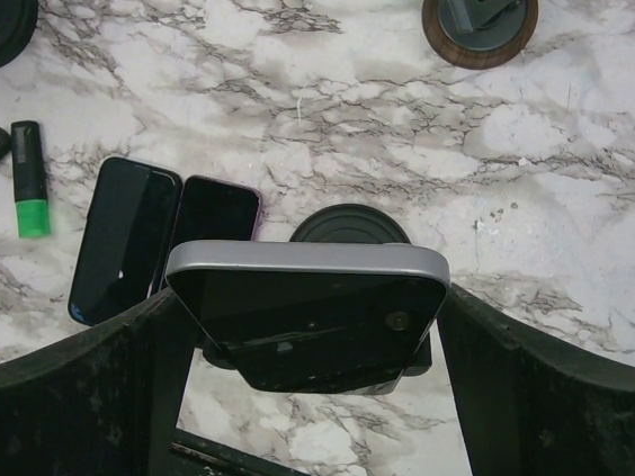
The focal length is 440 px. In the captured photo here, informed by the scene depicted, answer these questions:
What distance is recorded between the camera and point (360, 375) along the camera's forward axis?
177 millimetres

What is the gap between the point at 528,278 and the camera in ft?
1.179

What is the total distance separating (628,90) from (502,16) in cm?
12.0

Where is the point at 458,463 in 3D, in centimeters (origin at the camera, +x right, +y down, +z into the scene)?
(11.9, 19.1, 36.7)

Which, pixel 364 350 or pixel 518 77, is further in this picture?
pixel 518 77

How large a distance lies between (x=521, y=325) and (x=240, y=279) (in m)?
0.067

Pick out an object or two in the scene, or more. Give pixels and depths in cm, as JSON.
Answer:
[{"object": "phone", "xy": [307, 303], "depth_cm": 11.6}, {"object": "green marker", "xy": [30, 179], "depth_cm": 39.7}]

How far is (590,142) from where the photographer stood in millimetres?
353

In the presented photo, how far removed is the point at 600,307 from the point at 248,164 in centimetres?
31.9

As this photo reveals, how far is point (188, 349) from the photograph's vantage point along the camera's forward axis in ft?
0.462

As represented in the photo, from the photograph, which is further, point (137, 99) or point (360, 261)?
point (137, 99)

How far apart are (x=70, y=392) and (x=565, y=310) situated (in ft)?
1.225

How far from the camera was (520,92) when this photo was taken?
14.14 inches

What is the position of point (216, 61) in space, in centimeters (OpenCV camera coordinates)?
(-8.9, -15.6, 39.0)

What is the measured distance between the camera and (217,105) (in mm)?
390

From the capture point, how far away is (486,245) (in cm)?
36.3

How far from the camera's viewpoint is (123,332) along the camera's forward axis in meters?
0.101
